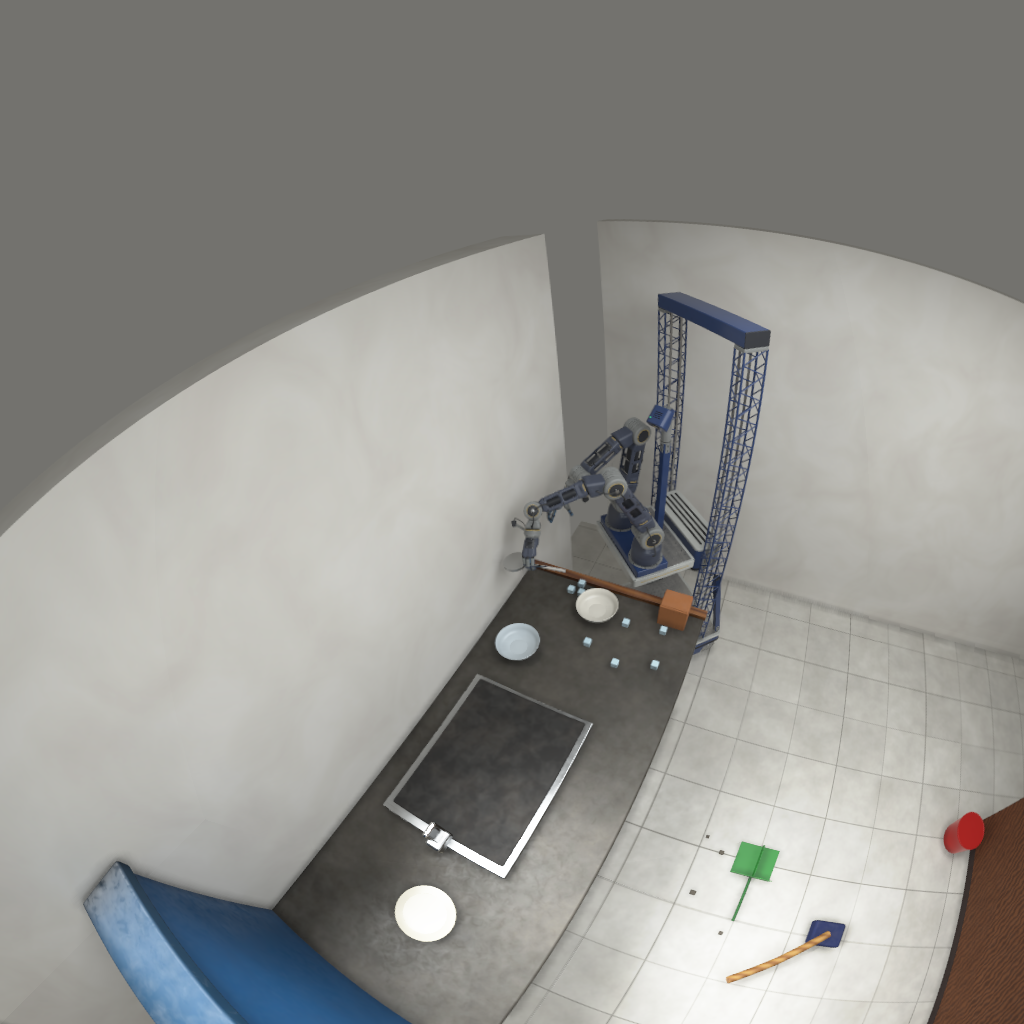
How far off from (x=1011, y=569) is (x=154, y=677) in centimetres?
391.5

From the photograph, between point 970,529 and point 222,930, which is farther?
point 970,529

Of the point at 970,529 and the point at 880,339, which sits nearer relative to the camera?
the point at 880,339

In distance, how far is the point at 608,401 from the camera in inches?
101.83

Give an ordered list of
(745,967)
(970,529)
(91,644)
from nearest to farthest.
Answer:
1. (91,644)
2. (745,967)
3. (970,529)

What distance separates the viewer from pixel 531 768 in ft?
4.54

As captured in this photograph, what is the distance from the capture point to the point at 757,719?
2125 millimetres

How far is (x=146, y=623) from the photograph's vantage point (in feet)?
2.15

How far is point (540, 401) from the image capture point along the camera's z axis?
6.100ft

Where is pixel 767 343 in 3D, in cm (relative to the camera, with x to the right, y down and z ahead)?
(87.6, -57.7, 131.6)

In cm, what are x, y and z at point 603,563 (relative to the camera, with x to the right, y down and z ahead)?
(66.2, 37.3, 323.2)

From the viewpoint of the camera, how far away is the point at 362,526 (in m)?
1.15

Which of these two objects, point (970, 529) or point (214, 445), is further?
point (970, 529)

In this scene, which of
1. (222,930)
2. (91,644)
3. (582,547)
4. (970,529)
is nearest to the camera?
(91,644)

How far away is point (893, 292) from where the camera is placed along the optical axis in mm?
1360

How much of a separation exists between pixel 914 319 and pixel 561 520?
2.09 metres

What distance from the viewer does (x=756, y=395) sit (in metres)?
2.08

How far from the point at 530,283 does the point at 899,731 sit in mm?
3116

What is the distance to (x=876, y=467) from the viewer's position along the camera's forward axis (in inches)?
74.26

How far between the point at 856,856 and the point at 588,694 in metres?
1.83

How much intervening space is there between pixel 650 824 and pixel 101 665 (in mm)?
2292

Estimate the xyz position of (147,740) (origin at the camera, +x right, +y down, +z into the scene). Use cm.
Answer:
(-77.3, 48.5, 65.8)

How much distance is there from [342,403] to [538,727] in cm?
124.6
